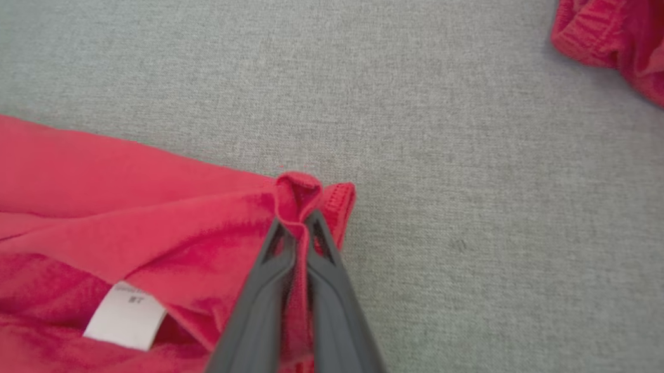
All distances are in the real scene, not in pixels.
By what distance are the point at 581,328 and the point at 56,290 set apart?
20.4cm

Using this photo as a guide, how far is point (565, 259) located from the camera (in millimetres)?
132

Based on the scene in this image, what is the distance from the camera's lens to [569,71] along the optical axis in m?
0.159

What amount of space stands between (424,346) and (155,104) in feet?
0.554

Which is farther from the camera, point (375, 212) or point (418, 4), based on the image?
point (418, 4)

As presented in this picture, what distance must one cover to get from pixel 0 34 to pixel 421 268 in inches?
12.26

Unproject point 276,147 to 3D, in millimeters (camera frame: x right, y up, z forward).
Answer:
(-26, 18, 146)

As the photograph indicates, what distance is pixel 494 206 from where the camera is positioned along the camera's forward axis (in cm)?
13.8

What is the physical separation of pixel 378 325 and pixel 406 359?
1.5cm

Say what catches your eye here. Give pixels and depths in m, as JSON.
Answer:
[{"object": "white label", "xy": [124, 321], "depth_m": 0.108}, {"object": "garment", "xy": [87, 197], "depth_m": 0.126}]

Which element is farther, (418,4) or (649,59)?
(418,4)

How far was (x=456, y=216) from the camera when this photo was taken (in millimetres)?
137

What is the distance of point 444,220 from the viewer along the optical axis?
13.6 cm

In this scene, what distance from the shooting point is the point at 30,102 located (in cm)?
16.4

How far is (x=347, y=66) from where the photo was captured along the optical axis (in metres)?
0.161

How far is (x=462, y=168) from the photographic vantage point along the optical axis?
14.3 cm

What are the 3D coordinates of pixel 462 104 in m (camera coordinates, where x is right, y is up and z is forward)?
(0.062, 0.039, 0.154)
